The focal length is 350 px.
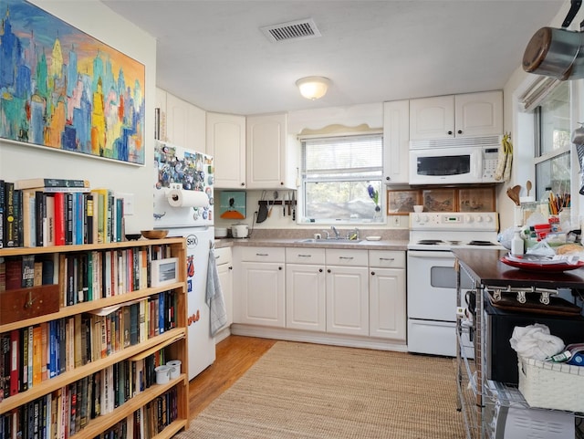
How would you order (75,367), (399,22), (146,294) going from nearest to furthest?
(75,367)
(146,294)
(399,22)

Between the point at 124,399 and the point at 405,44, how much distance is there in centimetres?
254

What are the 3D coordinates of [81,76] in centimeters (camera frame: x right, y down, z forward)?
(-100, -68, 167)

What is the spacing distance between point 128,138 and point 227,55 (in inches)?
36.5

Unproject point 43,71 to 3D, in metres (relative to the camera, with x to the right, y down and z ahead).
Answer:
(-1.06, -0.63, 1.50)

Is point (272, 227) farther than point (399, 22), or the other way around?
point (272, 227)

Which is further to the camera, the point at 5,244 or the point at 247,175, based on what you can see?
the point at 247,175

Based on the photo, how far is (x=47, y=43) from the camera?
4.99 ft

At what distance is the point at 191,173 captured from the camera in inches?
96.4

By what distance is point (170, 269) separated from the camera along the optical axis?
1.92 metres

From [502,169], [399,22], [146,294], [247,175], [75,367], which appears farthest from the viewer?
[247,175]

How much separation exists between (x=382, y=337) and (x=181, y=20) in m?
2.76

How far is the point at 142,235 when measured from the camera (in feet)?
6.15

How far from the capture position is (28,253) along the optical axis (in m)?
1.20

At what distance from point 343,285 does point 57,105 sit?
7.98ft

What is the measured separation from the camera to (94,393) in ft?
4.96

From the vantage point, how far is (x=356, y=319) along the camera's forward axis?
3.10 m

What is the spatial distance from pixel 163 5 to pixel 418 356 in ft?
9.94

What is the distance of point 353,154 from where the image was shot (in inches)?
151

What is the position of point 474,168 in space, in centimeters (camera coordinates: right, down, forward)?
(158, -44, 306)

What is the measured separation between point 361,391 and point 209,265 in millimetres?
1379

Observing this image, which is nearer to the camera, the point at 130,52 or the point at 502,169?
the point at 130,52

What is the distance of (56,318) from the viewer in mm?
1280
